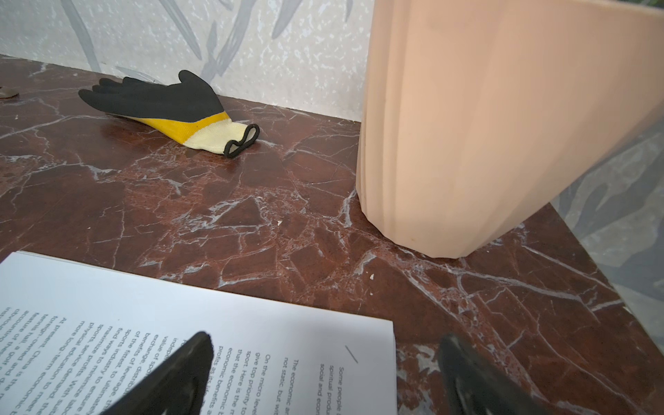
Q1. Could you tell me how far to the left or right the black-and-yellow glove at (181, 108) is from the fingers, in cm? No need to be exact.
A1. left by 19 centimetres

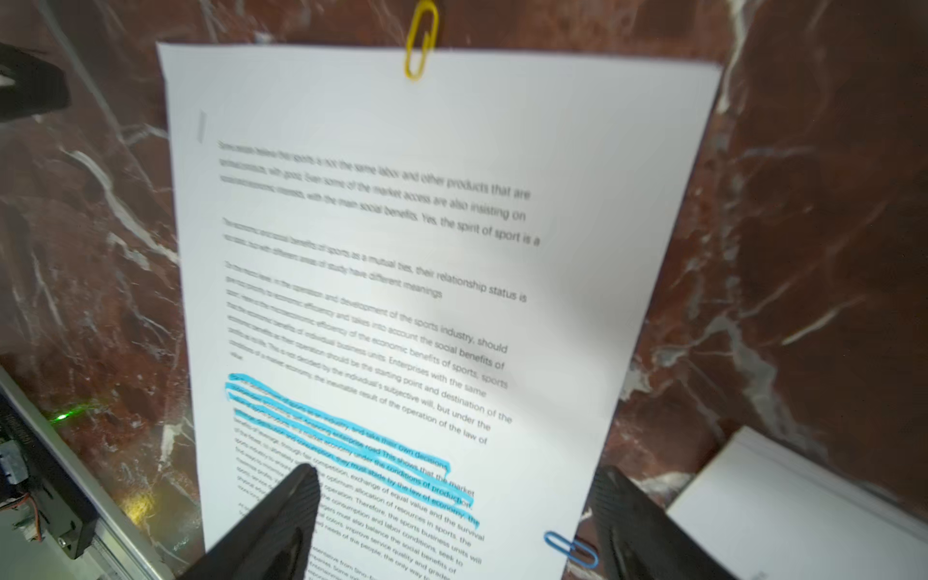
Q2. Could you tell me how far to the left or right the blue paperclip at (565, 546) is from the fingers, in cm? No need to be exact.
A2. right by 4 centimetres

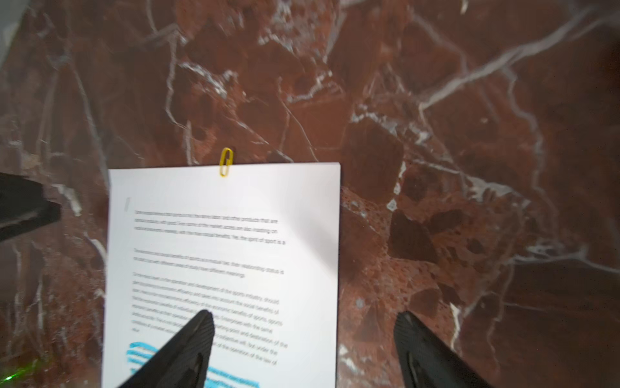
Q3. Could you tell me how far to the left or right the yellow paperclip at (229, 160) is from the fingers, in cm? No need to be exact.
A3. left by 6 centimetres

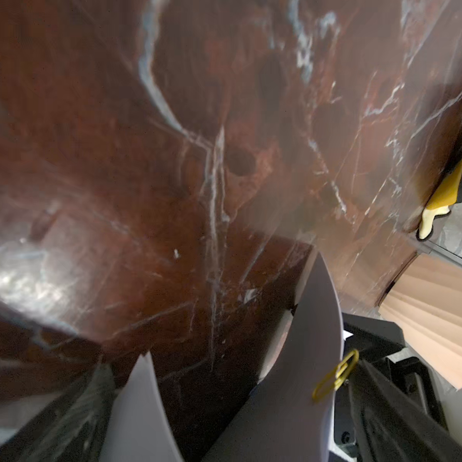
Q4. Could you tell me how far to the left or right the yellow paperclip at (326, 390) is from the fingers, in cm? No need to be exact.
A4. right by 4 centimetres

